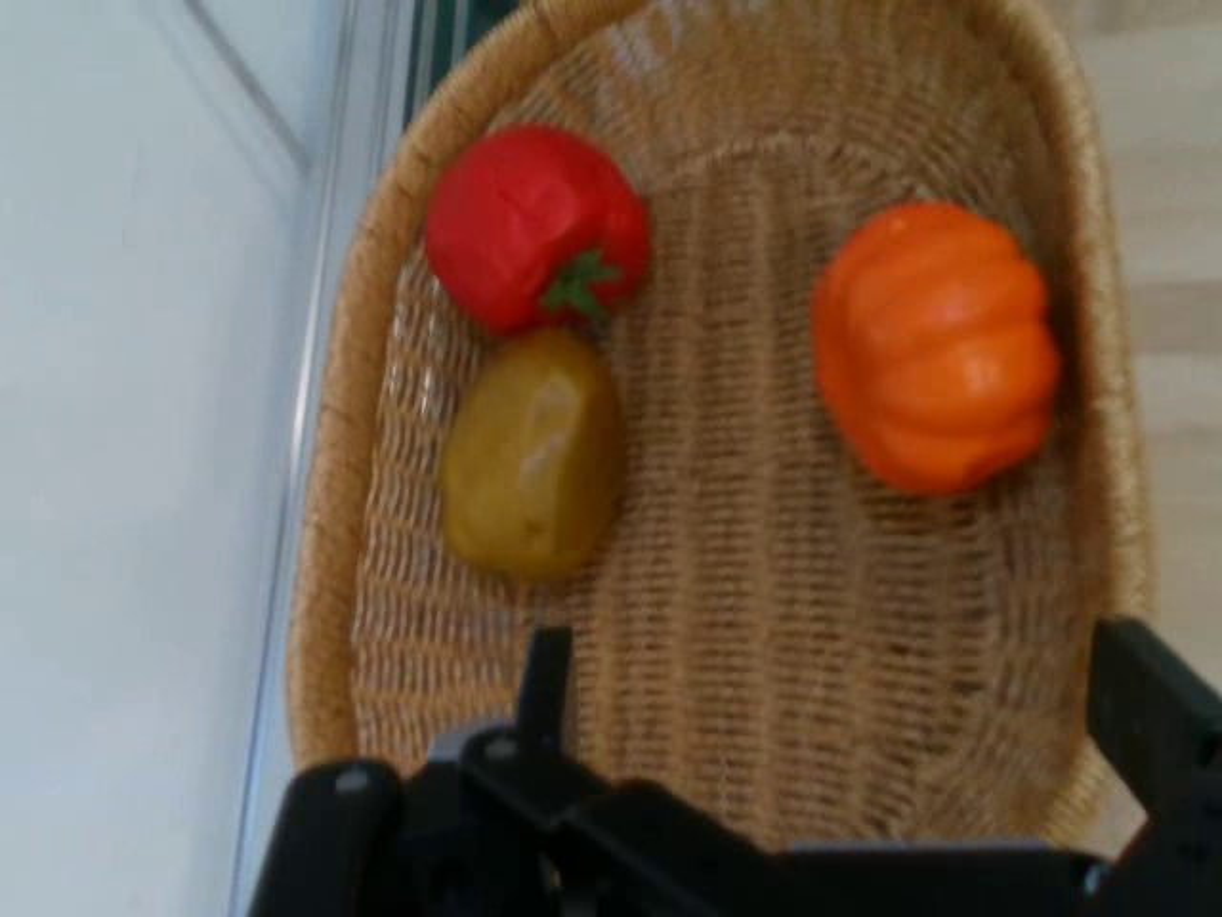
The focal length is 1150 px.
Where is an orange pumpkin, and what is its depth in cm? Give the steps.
Location: (936, 346)
Edges: (905, 206), (964, 490)
Apparent size = √((964 − 905)² + (490 − 206)²) = 290 px
Real size ≈ 8.2 cm
Distance = focal length × real size / apparent size = 1150 × 8.2 / 290 = 32.5 cm
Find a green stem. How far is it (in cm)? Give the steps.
Location: (575, 283)
Edges: (573, 308), (598, 248)
Apparent size = √((598 − 573)² + (308 − 248)²) = 65 px
Real size ≈ 2.5 cm
Distance = focal length × real size / apparent size = 1150 × 2.5 / 65 = 44.2 cm
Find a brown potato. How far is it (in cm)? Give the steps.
Location: (533, 451)
Edges: (530, 333), (530, 583)
Apparent size = 583 − 333 = 250 px
Real size ≈ 8.9 cm
Distance = focal length × real size / apparent size = 1150 × 8.9 / 250 = 40.9 cm
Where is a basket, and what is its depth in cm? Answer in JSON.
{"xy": [338, 553], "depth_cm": 40.1}
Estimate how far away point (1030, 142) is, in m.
0.349
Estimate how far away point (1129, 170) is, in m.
0.385
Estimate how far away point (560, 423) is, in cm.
38.7
